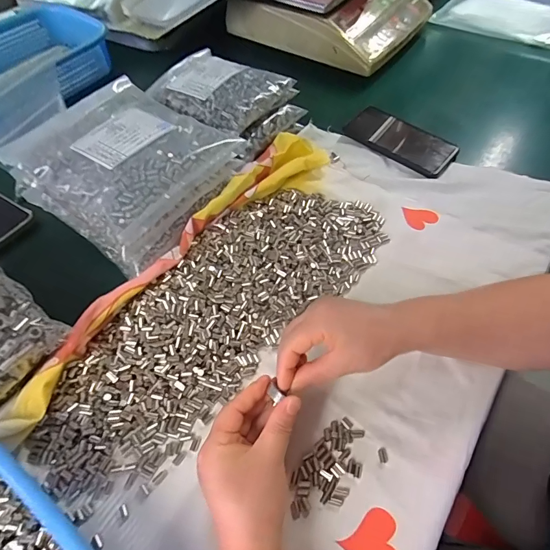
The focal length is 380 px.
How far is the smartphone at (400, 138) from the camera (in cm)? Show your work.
Edges: (353, 118), (448, 166)
Real span across the line of sight: about 15.8 cm
Apparent span = sqrt((448 - 353)^2 + (166 - 118)^2) = 106 px
Distance from the camera = focal length * real span / apparent span = 380 * 15.8 / 106 = 56.6 cm
